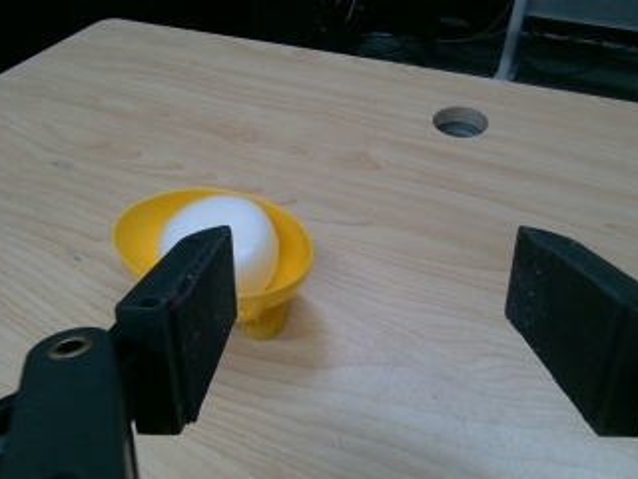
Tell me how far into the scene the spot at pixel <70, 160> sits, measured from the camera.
Looks like 16.2 inches.
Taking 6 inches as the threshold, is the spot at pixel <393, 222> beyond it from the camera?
yes
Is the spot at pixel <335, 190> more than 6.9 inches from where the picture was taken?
yes
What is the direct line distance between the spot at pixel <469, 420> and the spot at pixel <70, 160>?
Close to 15.8 inches.
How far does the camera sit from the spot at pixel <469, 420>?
8.8 inches from the camera.
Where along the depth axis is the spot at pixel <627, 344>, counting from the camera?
It's roughly 2.6 inches from the lens.
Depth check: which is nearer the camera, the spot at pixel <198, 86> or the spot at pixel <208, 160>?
The spot at pixel <208, 160> is closer.
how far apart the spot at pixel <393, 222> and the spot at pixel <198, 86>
That's roughly 11.5 inches.
